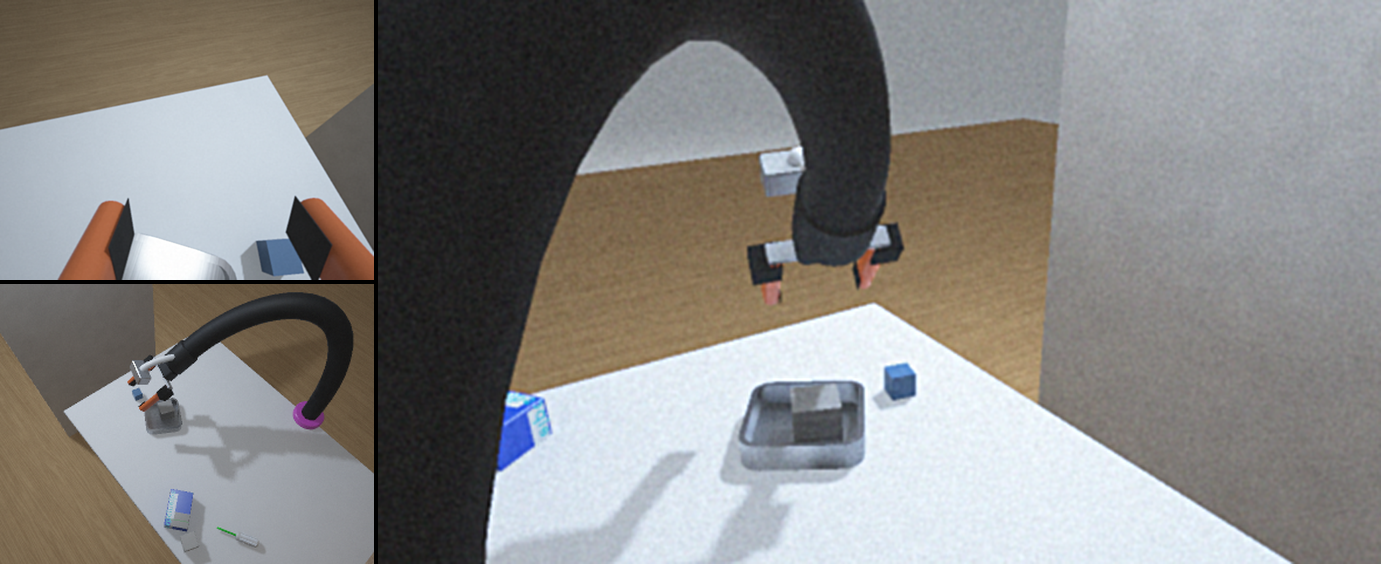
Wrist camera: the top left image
**Question:** Relative to the hand, does the block at (278, 257) fall on the left or right?
**Answer:** right

**Question:** how far up or down should you move the gripper, in its own frame, to line up on the block at (278, 257)? Measure in inches.
**Answer:** down by 3.3

**Question:** How far does the hand need to go straight ahead to be even with the block at (278, 257)? Measure in inches.
**Answer:** 1.6

